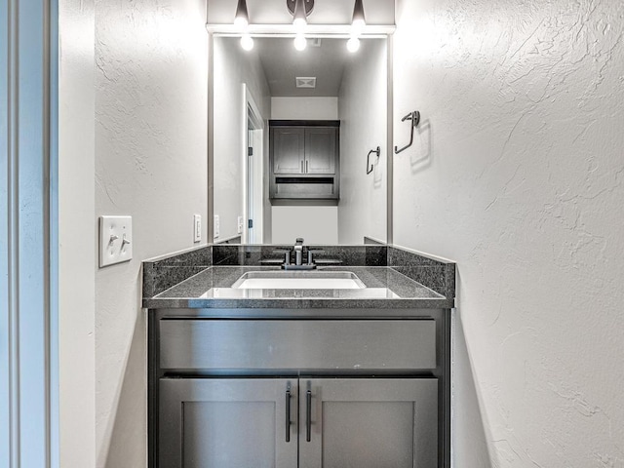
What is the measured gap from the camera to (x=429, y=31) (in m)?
1.13

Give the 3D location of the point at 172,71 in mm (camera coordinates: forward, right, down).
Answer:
(1124, -435, -505)

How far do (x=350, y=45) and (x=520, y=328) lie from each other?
4.60 feet

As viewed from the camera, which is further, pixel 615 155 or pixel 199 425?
pixel 199 425

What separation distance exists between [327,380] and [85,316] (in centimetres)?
58

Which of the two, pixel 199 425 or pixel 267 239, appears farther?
pixel 267 239

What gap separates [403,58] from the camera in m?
1.46

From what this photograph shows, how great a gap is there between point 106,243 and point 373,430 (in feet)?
2.61

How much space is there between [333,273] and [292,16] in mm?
1126

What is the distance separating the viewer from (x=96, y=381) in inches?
28.3

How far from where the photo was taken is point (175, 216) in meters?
1.15

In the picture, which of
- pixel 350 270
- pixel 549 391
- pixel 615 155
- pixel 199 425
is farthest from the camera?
pixel 350 270

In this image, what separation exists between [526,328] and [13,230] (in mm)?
887

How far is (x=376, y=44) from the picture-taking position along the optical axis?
5.33ft

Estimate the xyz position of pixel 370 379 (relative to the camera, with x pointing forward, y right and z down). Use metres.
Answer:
(0.95, 0.15, 0.38)

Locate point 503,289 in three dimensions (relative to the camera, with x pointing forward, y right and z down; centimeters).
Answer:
(70, 37, 11)

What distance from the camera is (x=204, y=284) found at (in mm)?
1164

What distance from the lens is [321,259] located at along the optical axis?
63.3 inches

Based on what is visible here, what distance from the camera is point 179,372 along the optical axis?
3.12 feet

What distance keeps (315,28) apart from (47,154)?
1.32m

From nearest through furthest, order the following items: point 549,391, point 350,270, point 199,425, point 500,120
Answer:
point 549,391 < point 500,120 < point 199,425 < point 350,270

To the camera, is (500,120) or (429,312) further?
(429,312)

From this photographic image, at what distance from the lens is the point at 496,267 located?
73 centimetres
